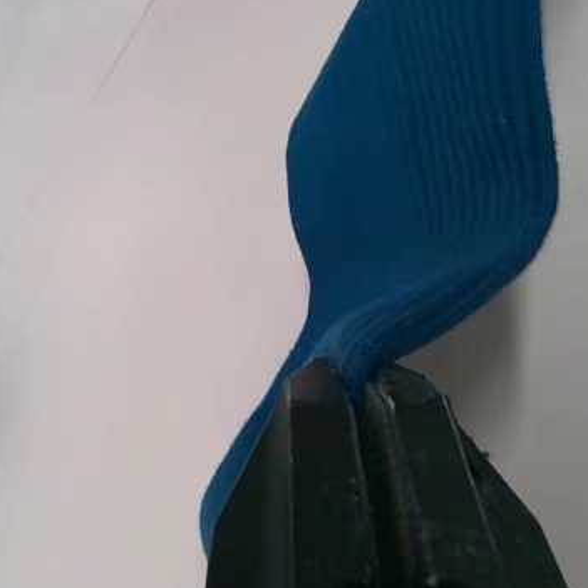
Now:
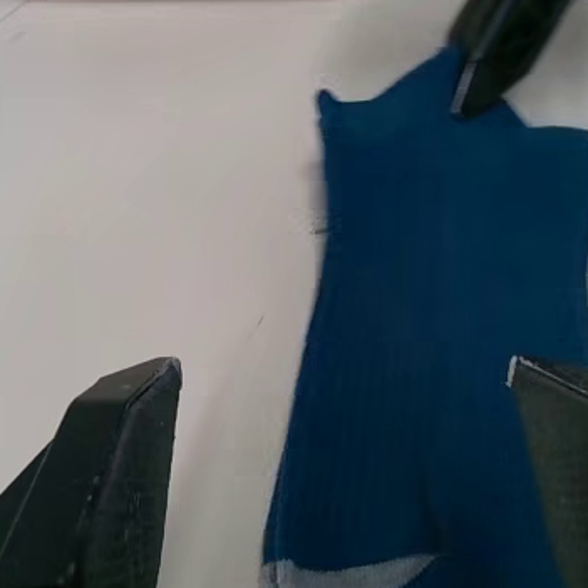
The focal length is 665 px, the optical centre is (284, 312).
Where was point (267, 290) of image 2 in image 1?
hidden
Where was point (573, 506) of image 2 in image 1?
on the gripper
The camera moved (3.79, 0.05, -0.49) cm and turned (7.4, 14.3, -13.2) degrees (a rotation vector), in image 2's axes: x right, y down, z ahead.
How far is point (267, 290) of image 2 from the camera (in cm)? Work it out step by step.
Match in image 1: hidden, so can't triangulate
Depth: about 20.9 cm
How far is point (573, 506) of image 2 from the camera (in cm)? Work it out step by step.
Match in image 1: it moves with the camera, so can't triangulate
Depth: about 7.8 cm
